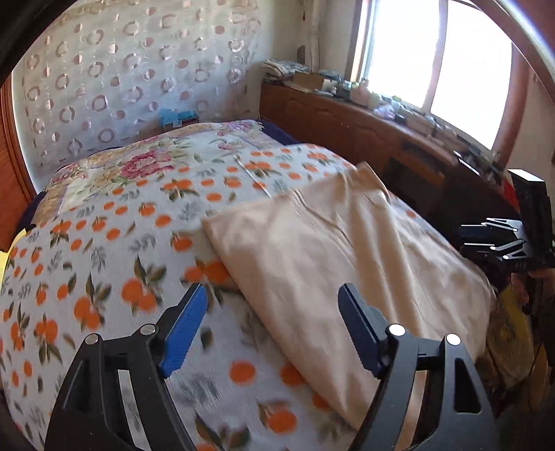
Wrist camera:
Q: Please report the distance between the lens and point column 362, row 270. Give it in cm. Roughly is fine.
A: 20
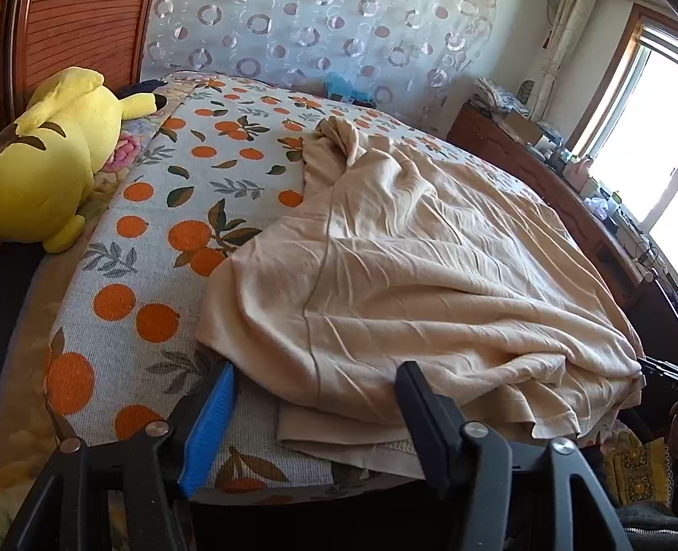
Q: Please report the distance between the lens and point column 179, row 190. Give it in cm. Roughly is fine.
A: 18
